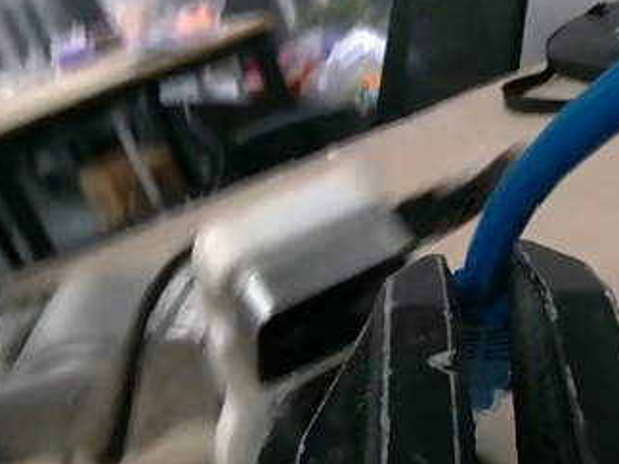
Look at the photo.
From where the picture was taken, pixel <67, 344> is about 27 centimeters away.
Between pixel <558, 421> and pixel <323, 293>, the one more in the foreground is pixel <558, 421>.
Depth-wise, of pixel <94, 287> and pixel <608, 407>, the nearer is pixel <608, 407>.
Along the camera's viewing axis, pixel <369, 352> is 7 centimeters out.
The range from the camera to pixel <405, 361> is 7 centimeters.
